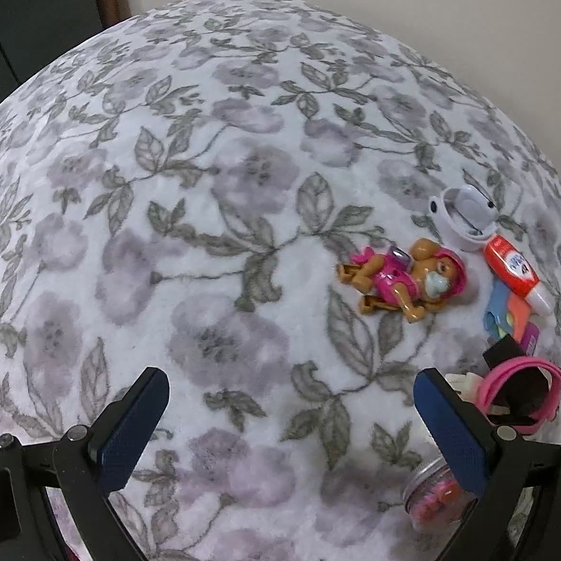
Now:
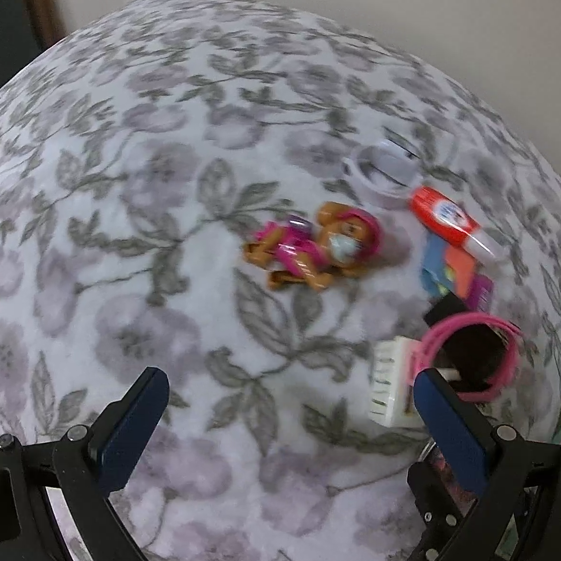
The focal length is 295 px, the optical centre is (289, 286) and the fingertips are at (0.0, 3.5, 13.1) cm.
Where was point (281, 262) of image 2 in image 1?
[377, 288]
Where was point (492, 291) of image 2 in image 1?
[538, 338]
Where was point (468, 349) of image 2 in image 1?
[519, 388]
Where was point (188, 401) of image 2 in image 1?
[267, 411]
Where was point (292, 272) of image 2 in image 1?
[385, 299]
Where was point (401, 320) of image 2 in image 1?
[464, 355]
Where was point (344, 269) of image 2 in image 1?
[427, 303]
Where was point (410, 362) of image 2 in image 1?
[475, 396]
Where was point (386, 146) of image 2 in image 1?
[469, 191]
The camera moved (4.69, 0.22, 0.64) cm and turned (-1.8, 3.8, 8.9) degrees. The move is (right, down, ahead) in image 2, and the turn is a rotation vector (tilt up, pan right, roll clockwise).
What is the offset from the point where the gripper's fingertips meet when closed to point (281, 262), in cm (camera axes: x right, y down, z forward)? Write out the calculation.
In image 1: (377, 288)
Lens distortion: small
Corrected for the turn = (377, 288) rotated by (1.8, -3.8, -8.9) degrees = (355, 267)
Shift in x = 355 - 281 = 74 px
Pixels from centre = 355 - 289 = 66 px
Depth = (focal length * move right - pixels from centre * move ahead) / shift = (295 * 4.69 - 66 * 0.64) / 74 = (1383.55 - 42.24) / 74 = 1341.31 / 74 = 18.1 cm
Right of the camera = (x - centre x) * depth / focal length = (281 - 289) * 18.1 / 295 = -0.5 cm
Down from the camera = (y - centre y) * depth / focal length = (262 - 286) * 18.1 / 295 = -1.5 cm
From the fingertips = (right, down, depth) - fingertips = (-0.5, -1.5, 18.1) - (0.0, 3.5, 13.1) = (-0.5, -5.0, 5.0) cm
Between the fingers? no
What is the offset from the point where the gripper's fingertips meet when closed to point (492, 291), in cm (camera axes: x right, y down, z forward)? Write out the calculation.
In image 1: (538, 338)
Lens distortion: too large to triangulate
Estimated depth: about 19.6 cm
Right of the camera: about 16.3 cm
Down from the camera: about 0.4 cm
From the fingertips = (right, down, depth) - fingertips = (16.3, 0.4, 19.6) - (0.0, 3.5, 13.1) = (16.3, -3.1, 6.5) cm
Between the fingers? no
